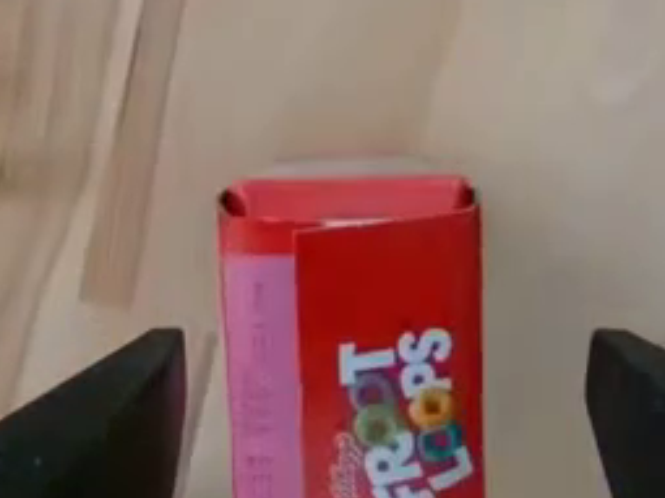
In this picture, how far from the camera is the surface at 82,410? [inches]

About 3.1 in from the camera.

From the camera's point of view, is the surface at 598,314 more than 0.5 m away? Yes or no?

no

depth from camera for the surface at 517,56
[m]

0.254 m from the camera.

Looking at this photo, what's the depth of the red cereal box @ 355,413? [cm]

About 13.2 cm.

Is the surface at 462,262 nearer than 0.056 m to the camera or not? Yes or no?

no

